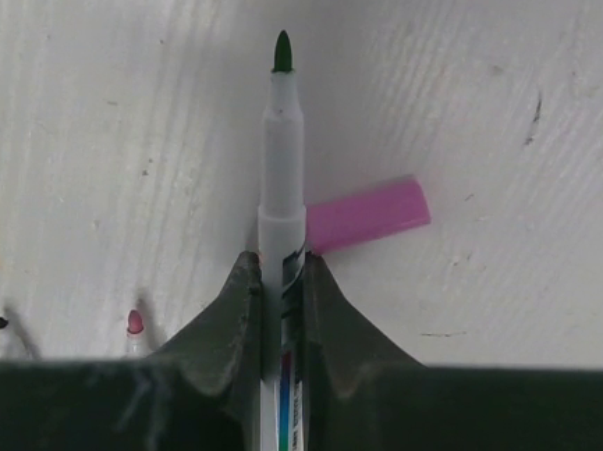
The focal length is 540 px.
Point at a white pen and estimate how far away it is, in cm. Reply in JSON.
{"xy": [280, 213], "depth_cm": 11.5}
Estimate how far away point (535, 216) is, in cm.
14.3
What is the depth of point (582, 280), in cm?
15.2
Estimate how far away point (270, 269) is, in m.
0.121
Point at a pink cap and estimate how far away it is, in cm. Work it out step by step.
Location: (392, 209)
Opposite edges: (358, 193), (371, 239)
Size in the image = √((371 - 358)² + (239 - 193)²) = 48 px
Physical size ≈ 1.2 cm
Depth = focal length × physical size / size in the image = 540 × 1.2 / 48 = 13.5 cm
